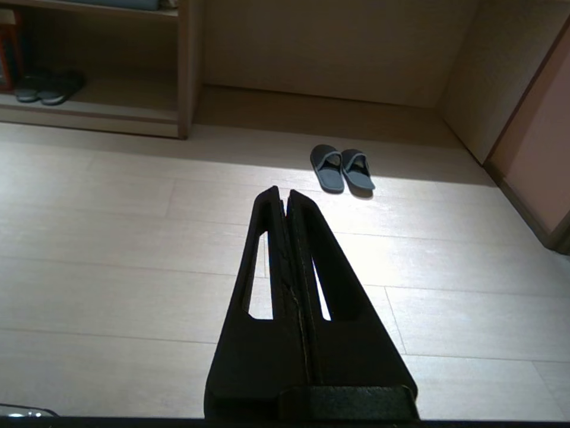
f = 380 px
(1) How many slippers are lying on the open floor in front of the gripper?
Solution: Two slippers.
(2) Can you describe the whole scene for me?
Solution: The view looks over a closed black gripper onto a light-coloured floor with plank seams. A pair of dark slippers sits on the floor near a wooden recess at the back, and a shelf on the left holds more dark footwear and something red. A pinkish wall with a dark baseboard is on the right, and shadow falls across the far part of the floor.
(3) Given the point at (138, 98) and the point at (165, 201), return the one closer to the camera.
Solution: point at (165, 201)
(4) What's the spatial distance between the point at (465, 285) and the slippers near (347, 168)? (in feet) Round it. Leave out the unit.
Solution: 2
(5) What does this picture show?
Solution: A black gripper points out over a pale plank floor, with a pair of dark grey slippers lying ahead of it and a wooden shelf unit at the upper left.
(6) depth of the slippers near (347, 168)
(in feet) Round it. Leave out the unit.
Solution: 5
